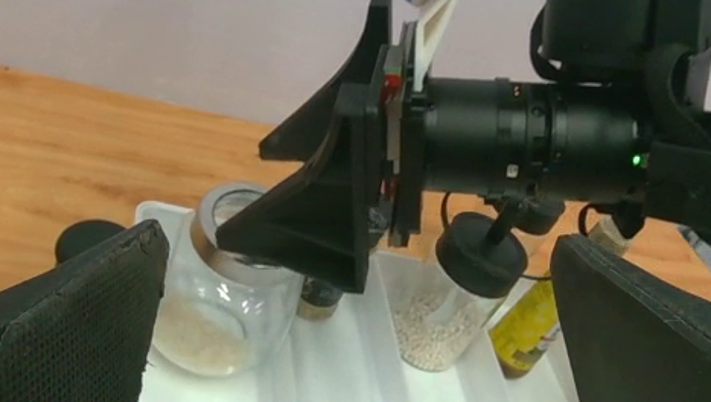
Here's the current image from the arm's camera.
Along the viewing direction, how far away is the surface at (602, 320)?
~12.2 cm
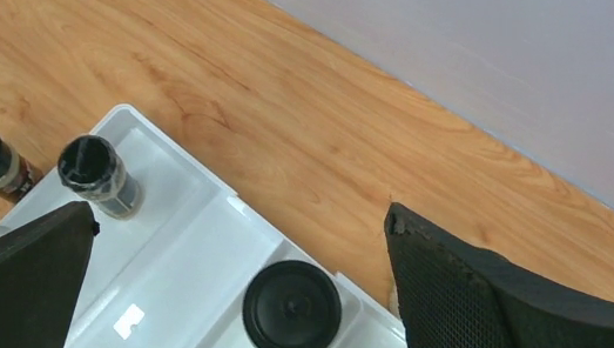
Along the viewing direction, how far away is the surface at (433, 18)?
~41.1 cm
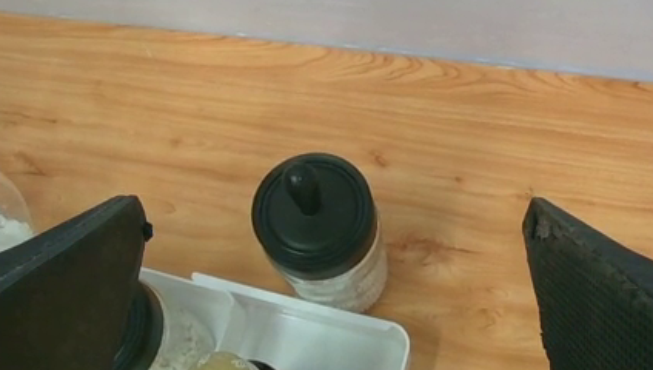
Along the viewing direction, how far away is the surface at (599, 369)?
~10.2 cm
